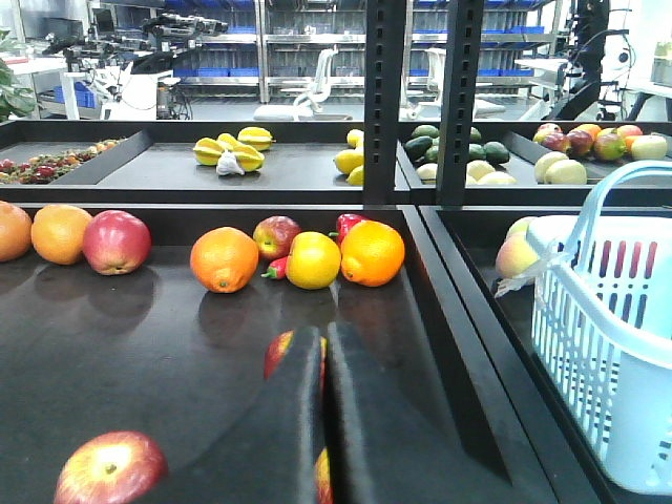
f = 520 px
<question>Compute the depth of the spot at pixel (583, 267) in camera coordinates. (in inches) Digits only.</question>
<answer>17.6</answer>
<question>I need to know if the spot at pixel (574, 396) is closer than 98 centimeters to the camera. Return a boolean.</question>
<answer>True</answer>
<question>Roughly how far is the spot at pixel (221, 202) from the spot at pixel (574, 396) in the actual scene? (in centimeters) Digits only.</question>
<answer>70.1</answer>
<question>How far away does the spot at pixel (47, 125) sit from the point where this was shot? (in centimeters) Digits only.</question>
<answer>170.7</answer>
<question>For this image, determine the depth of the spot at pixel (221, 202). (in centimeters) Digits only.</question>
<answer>99.8</answer>
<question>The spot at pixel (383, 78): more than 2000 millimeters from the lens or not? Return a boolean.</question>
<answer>False</answer>
